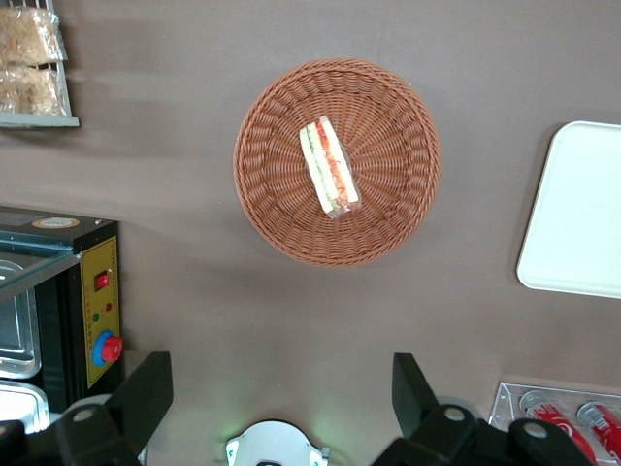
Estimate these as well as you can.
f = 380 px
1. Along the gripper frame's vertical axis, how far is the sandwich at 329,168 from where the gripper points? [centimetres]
8.7 cm up
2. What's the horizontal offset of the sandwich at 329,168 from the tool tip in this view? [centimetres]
3.5 cm right
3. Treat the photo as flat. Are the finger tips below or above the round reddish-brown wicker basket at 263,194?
below
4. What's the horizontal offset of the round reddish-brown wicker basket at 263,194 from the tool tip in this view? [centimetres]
6.2 cm left
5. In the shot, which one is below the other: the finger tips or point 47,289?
the finger tips
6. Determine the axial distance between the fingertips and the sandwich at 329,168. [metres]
about 0.346 m
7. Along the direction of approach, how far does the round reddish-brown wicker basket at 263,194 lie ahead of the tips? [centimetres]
about 43.3 cm
